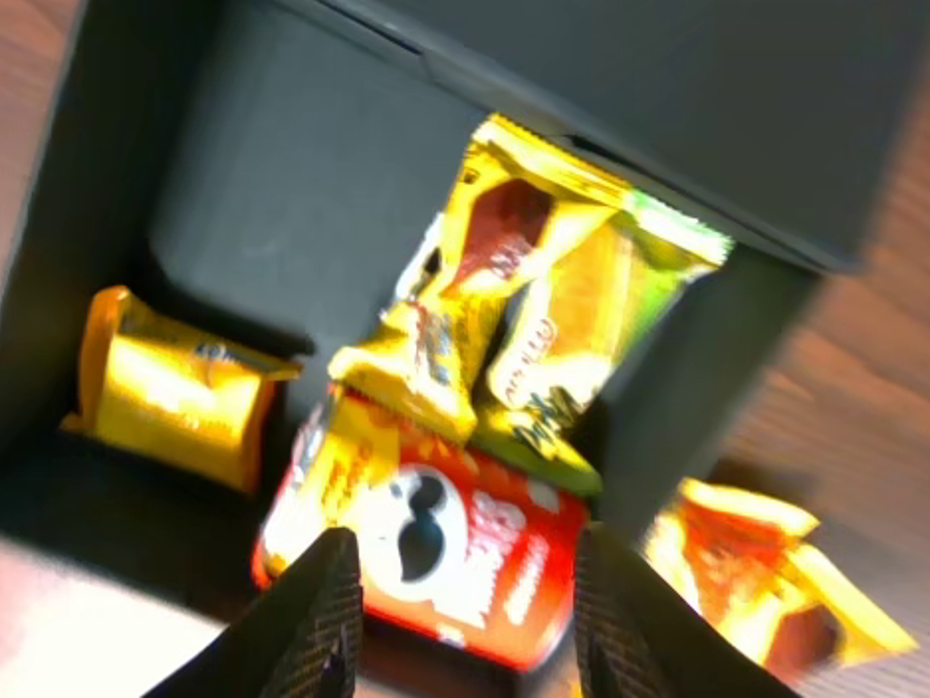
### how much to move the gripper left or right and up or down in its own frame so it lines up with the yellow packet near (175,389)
0.102 m left and 0.041 m down

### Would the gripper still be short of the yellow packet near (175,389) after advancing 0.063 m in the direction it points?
yes

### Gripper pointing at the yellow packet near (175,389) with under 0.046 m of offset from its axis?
no

